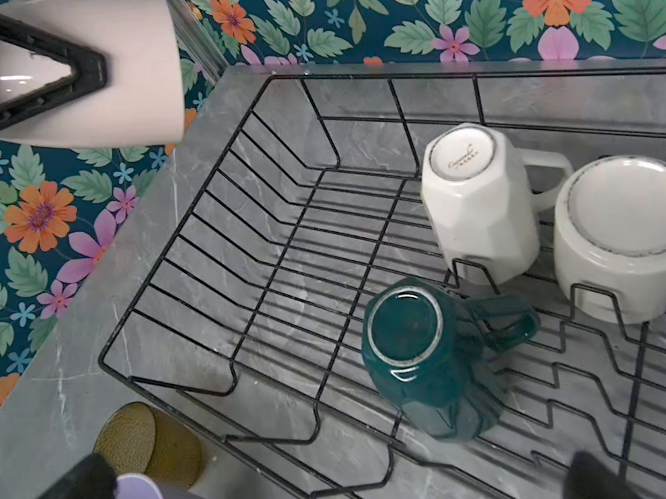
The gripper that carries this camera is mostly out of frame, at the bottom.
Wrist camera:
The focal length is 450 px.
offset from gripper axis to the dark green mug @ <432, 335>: 6.0 cm to the right and 8.4 cm down
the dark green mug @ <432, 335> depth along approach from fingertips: 14.3 cm
